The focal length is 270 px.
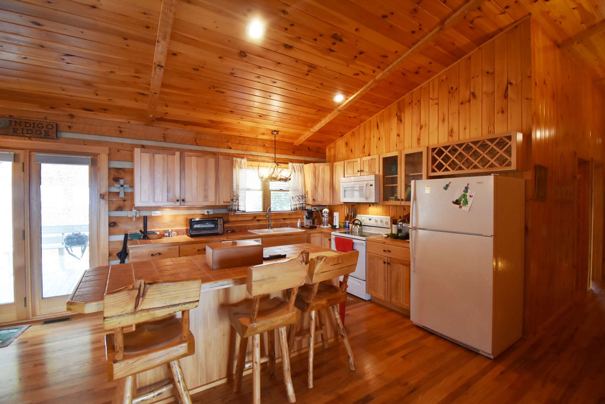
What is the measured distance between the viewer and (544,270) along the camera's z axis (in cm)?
294

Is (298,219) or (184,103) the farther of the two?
(298,219)

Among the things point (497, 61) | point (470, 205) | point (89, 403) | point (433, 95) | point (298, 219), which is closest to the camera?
point (89, 403)

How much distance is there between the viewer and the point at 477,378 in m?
2.11

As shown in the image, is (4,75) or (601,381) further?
(4,75)

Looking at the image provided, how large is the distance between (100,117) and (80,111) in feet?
0.66

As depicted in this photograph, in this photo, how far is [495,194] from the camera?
230cm

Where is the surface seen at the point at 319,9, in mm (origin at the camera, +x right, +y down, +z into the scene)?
(149, -1729, 2389)

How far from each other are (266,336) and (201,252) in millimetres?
1741

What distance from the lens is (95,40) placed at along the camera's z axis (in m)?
2.31

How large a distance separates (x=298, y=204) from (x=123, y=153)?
9.11 feet

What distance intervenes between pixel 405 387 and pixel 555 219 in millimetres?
2718

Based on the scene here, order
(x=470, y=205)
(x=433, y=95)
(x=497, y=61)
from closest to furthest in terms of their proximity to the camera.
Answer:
(x=470, y=205) → (x=497, y=61) → (x=433, y=95)

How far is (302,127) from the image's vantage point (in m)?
4.49

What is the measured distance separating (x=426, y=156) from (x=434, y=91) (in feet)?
3.05

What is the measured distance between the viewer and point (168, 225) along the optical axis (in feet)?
12.6

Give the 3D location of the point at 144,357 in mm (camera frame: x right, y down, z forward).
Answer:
(-758, 744, 1271)

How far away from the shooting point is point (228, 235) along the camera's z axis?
3.96 meters

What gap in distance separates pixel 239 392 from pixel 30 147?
3557 millimetres

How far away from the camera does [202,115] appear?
3.70m

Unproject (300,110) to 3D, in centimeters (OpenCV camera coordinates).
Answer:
(-4, -137, 396)

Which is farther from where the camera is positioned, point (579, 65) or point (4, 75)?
point (579, 65)

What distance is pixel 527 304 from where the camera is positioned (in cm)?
269
